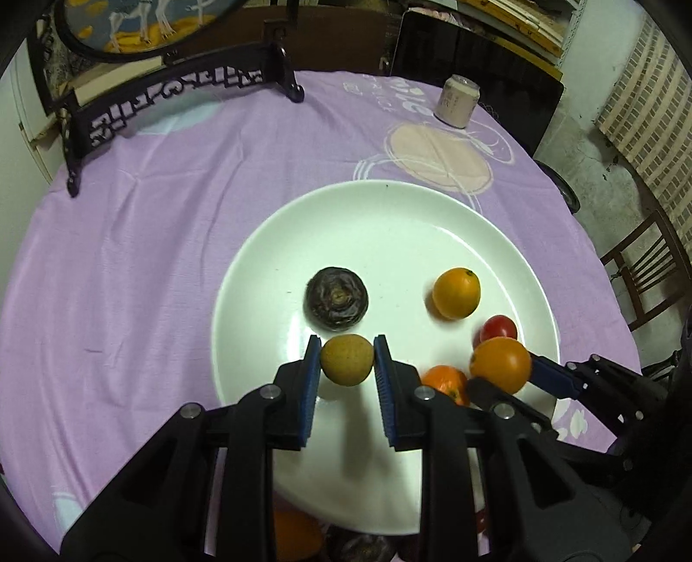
**Seen from the camera, is the motion right or left when the hand shifts sideways from where the dark wrinkled fruit at (x=336, y=297) is to where the large orange at (x=501, y=364) is?**
Right

**Which way, right or left in the camera's view, would the yellow-brown round fruit at (x=347, y=360) move if kicked on the side turned away from the large orange at (x=501, y=364)?**
Right

**Which side of the dark wrinkled fruit at (x=336, y=297), left or right from the camera's view, is nearer to the small tangerine at (x=446, y=383) for a hand to reach in?**
Right

**Does the yellow-brown round fruit at (x=347, y=360) fail to be nearer the camera than the dark wrinkled fruit at (x=336, y=297)?**
No

